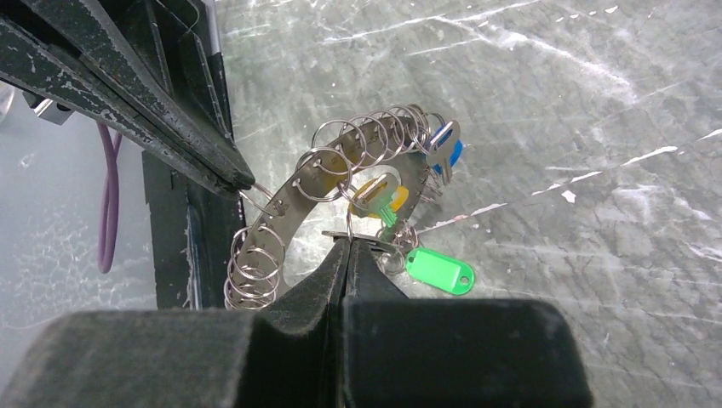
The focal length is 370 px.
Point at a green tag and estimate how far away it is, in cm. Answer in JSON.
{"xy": [437, 269], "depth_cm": 25.4}
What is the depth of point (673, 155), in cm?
21.4
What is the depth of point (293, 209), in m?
0.151
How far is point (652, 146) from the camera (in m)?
0.219
